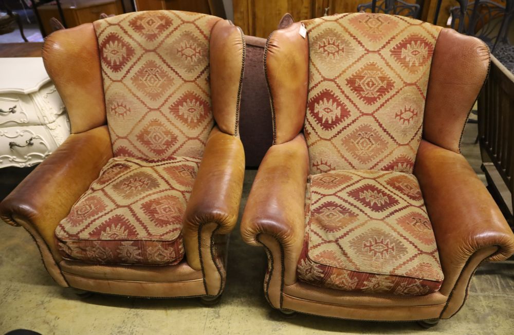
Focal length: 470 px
### So how far away from us is the leather chair base at (362, 310) in this picture? (in meters) Number only.
1.73

